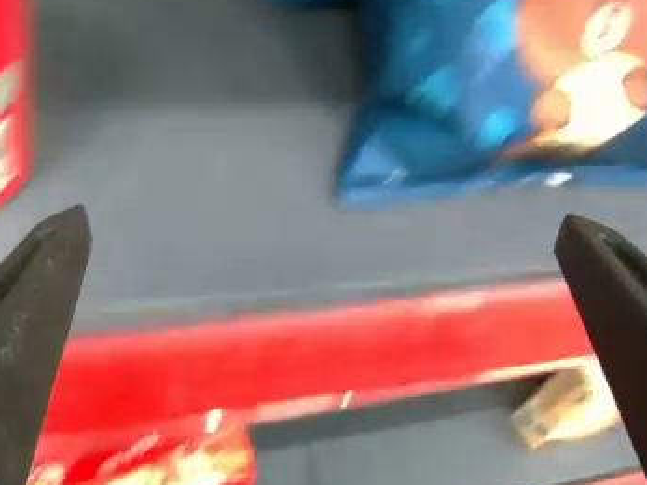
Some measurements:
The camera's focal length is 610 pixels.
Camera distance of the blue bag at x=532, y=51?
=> Estimated at 24.6 centimeters.
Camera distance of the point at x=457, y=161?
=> Estimated at 26.5 centimeters.
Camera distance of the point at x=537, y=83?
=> Estimated at 25.2 centimeters.
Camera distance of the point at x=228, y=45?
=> Estimated at 32.9 centimeters.
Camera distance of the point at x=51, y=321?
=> Estimated at 9.8 centimeters.
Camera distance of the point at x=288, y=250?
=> Estimated at 24.5 centimeters.
